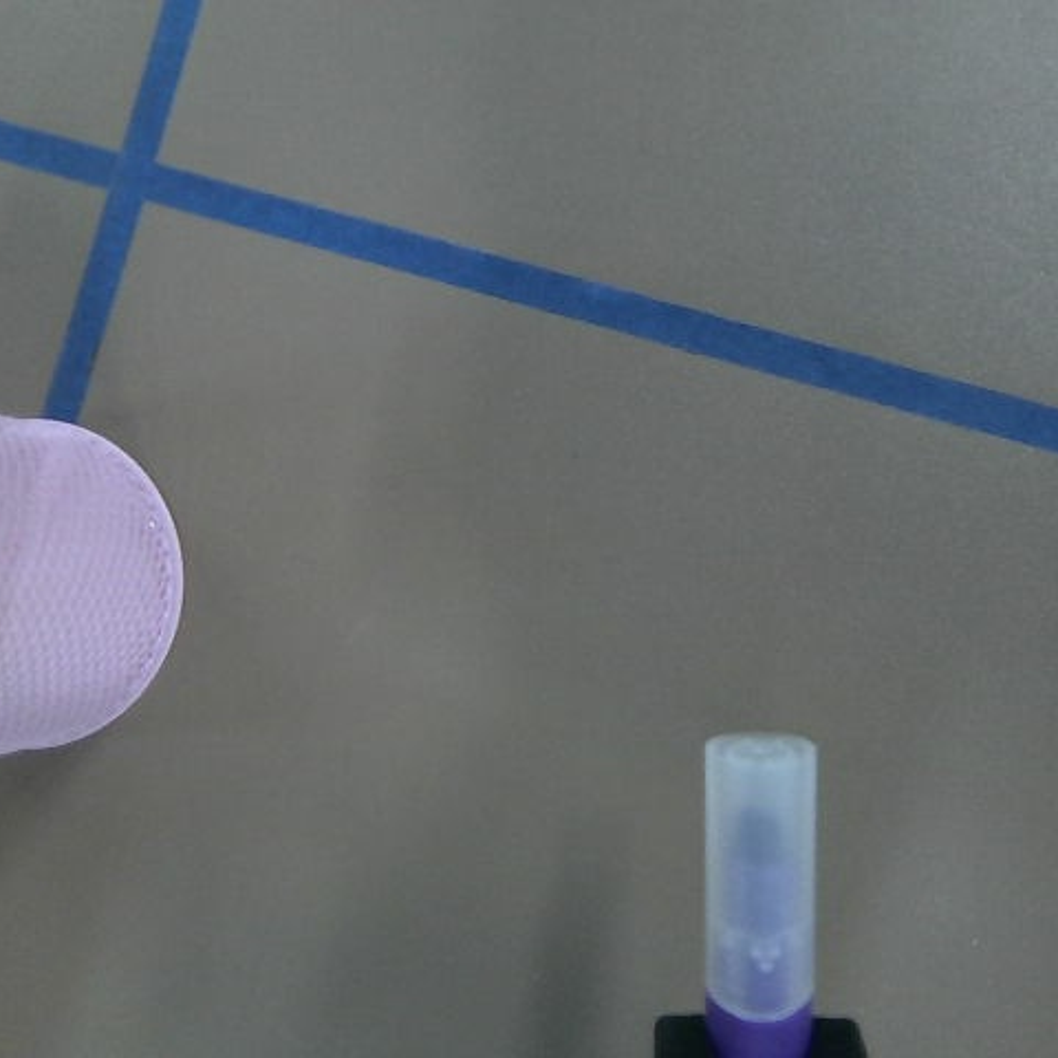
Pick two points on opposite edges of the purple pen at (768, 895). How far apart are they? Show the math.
Physical size ≈ 1.6 cm
Endpoints: (706, 895), (812, 895)
Size in the image = 812 − 706 = 106 px
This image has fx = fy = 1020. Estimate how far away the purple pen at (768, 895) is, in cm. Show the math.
Distance = focal length × physical size / size in the image = 1020 × 1.6 / 106 = 15.4 cm
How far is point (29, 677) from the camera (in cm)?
20.5
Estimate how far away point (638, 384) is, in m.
0.25
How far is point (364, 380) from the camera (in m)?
0.25
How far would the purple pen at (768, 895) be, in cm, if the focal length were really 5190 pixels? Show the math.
Distance = focal length × physical size / size in the image = 5190 × 1.6 / 106 = 78.3 cm
